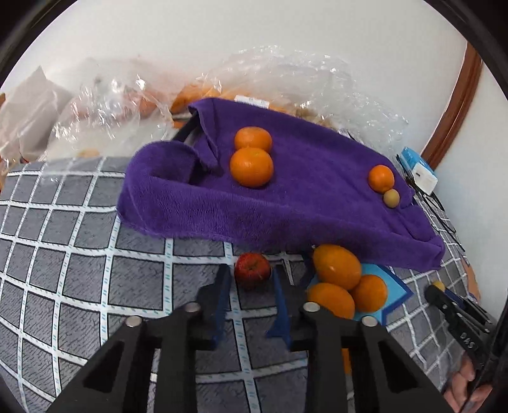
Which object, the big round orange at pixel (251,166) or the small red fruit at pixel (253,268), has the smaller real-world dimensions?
the small red fruit
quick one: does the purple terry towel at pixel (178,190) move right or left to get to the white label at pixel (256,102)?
right
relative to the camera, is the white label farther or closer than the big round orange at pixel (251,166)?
farther
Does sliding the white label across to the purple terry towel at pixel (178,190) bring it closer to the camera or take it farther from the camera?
closer
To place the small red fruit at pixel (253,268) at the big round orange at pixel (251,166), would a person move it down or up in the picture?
up
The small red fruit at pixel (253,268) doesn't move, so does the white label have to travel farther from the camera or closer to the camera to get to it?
closer
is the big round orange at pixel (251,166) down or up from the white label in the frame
down
